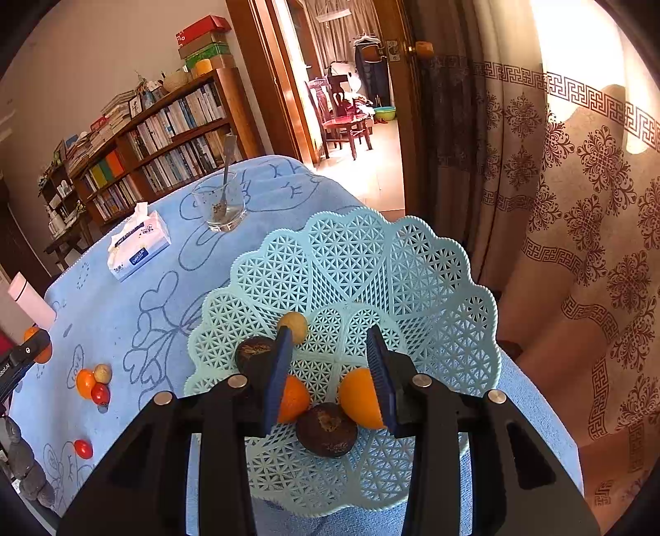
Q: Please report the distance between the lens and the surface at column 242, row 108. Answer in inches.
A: 40.2 inches
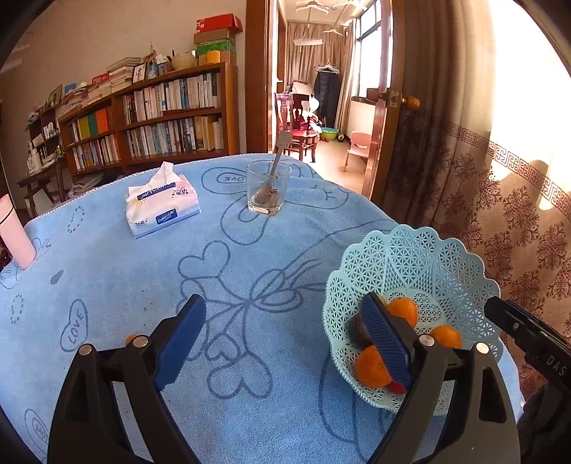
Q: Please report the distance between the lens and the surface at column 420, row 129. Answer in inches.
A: 29.6 inches
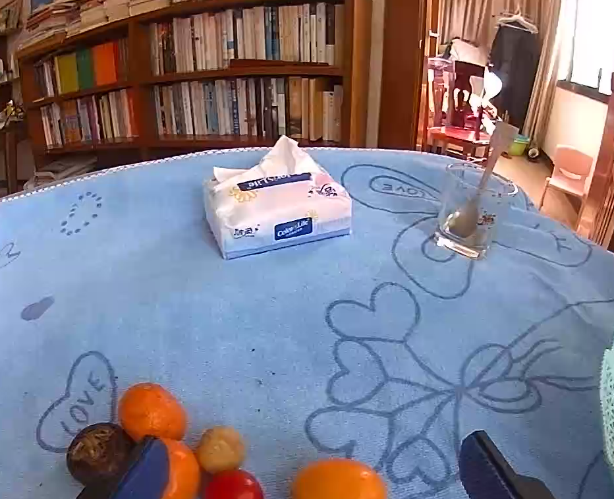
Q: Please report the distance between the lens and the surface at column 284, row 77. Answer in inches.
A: 49.1 inches
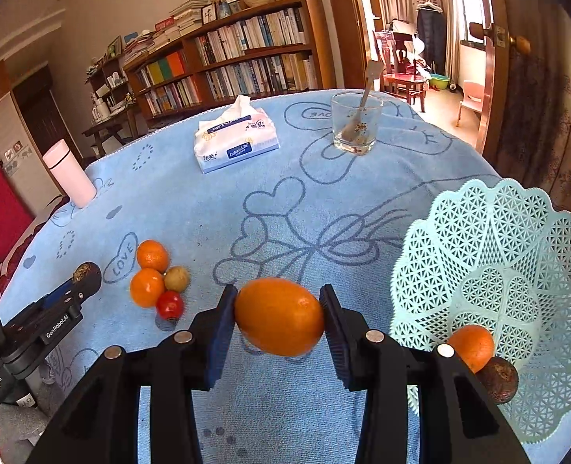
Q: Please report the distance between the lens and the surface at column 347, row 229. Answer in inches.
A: 9.2 inches
